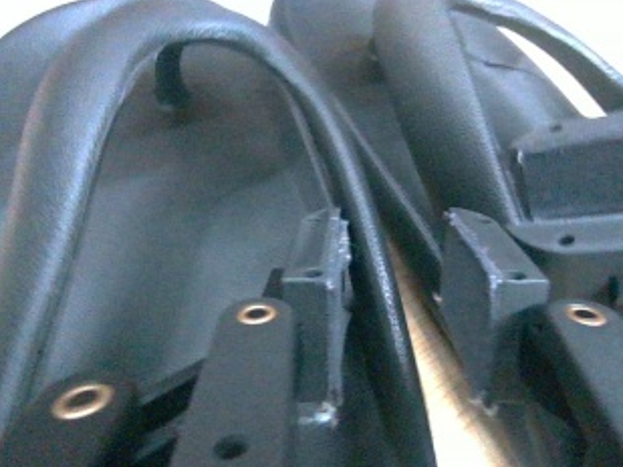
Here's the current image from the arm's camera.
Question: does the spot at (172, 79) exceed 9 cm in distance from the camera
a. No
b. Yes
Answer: b. Yes

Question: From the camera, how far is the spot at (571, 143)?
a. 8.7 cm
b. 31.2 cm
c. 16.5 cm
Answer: a. 8.7 cm

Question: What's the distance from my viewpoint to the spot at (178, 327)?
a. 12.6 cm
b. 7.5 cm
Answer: a. 12.6 cm

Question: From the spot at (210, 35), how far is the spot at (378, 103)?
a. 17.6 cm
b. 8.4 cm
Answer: b. 8.4 cm

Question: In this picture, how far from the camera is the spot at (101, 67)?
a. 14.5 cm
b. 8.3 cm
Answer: b. 8.3 cm

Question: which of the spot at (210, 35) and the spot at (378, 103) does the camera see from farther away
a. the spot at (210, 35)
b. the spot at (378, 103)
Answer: b. the spot at (378, 103)

